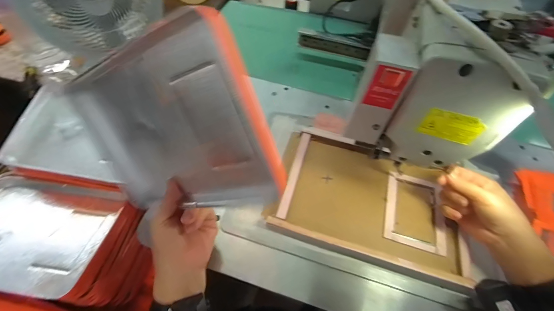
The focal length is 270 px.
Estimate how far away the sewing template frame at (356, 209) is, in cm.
43.6
